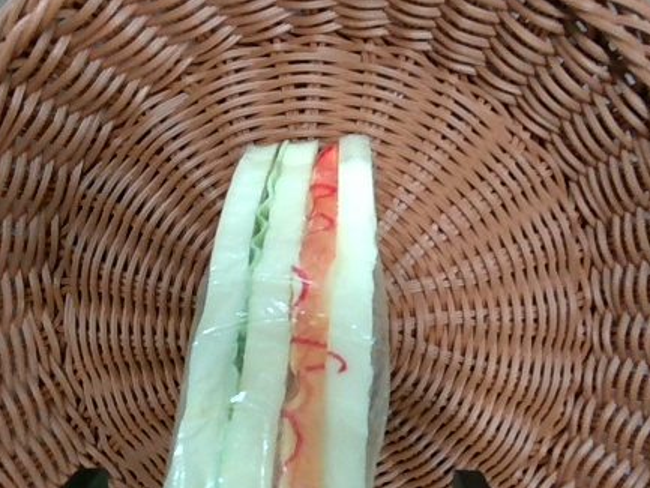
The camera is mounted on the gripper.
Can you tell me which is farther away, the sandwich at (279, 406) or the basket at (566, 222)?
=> The basket
